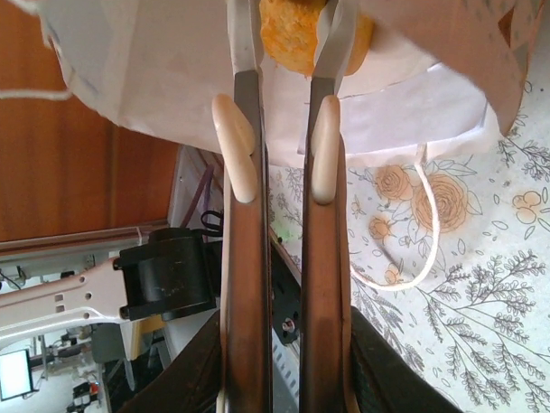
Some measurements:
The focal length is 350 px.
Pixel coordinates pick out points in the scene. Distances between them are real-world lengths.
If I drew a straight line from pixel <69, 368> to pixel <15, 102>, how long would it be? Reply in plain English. distance from pixel <69, 368> to pixel <15, 102> is roughly 353.5 cm
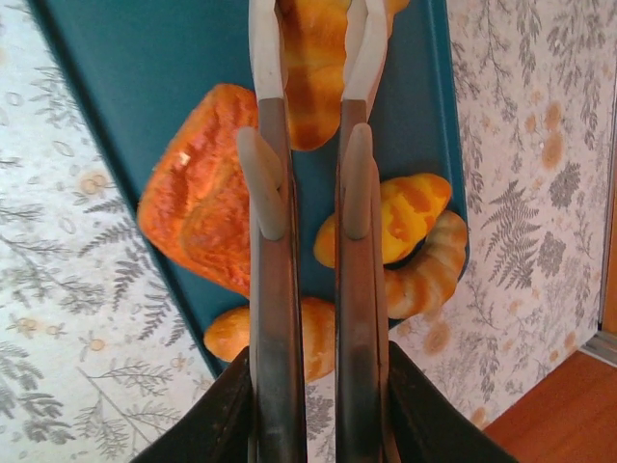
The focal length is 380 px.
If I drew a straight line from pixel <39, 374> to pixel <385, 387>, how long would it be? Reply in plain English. distance from pixel <39, 374> to pixel <385, 387> is roughly 25.6 cm
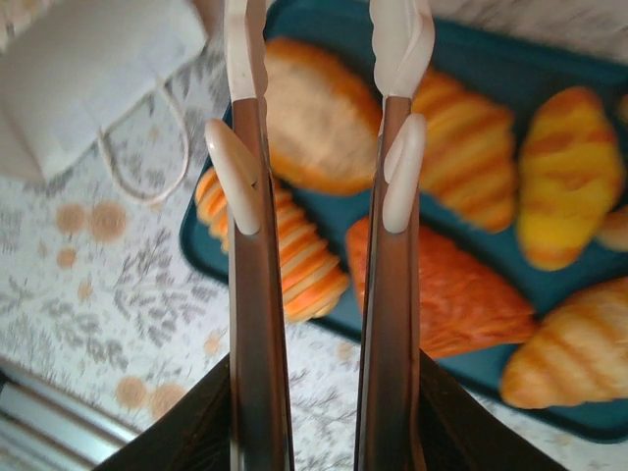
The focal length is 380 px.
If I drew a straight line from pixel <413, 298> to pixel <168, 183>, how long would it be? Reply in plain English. distance from pixel <413, 298> to pixel <168, 183> is roughly 32.3 cm
